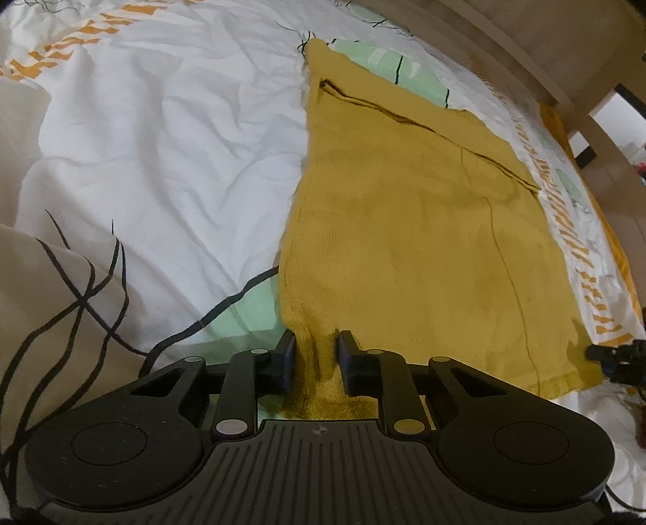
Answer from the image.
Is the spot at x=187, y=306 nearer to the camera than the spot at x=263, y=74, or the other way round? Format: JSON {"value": "spot at x=187, y=306"}
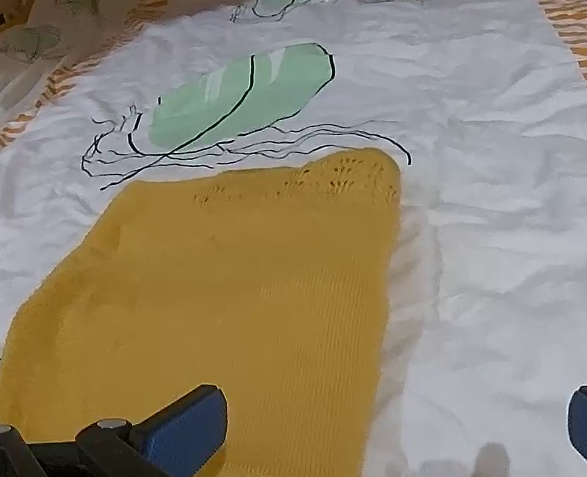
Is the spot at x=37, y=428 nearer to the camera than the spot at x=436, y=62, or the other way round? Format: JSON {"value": "spot at x=37, y=428"}
